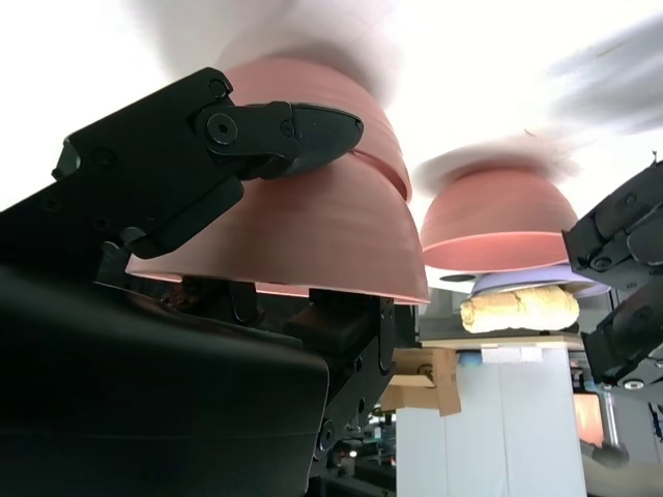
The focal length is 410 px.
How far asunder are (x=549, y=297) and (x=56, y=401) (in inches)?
24.44

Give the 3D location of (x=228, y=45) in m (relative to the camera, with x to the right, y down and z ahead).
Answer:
(-0.048, -0.094, 0.184)

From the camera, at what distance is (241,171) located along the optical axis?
0.304 feet

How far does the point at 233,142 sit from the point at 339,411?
0.241 feet

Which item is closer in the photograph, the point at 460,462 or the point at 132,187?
the point at 132,187

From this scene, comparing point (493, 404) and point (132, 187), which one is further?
point (493, 404)

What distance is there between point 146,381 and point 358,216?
0.257ft

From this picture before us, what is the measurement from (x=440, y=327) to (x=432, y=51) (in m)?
1.674

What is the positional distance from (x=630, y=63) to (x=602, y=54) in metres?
0.016

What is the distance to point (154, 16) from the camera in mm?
171

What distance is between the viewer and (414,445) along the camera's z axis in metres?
1.879

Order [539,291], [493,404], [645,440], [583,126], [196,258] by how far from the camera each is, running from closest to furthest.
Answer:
[196,258] → [583,126] → [539,291] → [493,404] → [645,440]

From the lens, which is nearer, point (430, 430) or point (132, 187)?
point (132, 187)

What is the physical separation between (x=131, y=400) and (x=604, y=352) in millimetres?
203

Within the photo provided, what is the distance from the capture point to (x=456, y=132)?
0.242 meters

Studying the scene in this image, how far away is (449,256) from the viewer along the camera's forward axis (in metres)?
0.330

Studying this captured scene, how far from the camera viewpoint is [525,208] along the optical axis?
24.1 cm

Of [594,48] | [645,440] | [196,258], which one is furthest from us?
[645,440]

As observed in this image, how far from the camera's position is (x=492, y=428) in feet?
5.478

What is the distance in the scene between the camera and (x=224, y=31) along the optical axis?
0.176 meters

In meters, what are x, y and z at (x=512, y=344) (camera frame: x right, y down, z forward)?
(0.638, 0.332, 1.460)

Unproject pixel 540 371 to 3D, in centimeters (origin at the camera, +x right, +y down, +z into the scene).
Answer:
(81.3, 47.2, 160.3)

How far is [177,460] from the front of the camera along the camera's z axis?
63 millimetres
